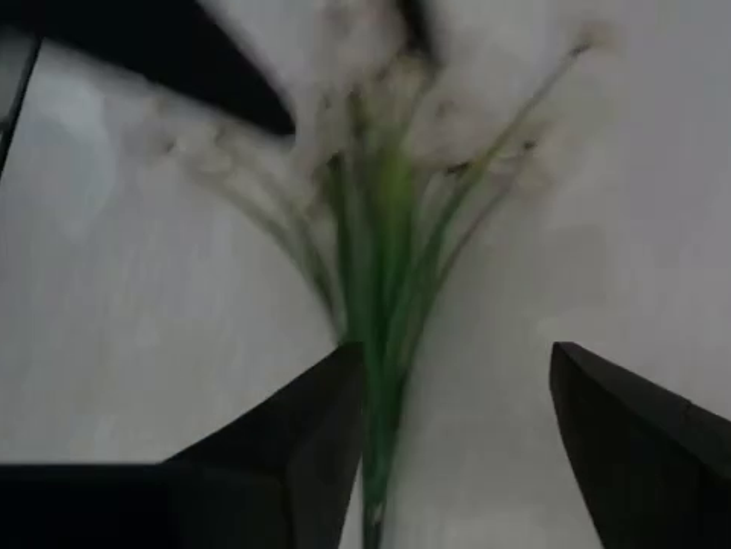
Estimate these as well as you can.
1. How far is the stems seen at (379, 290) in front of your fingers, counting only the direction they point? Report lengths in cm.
About 9.6 cm.
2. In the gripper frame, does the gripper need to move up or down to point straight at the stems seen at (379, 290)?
Down.
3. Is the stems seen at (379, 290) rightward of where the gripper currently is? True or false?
False.
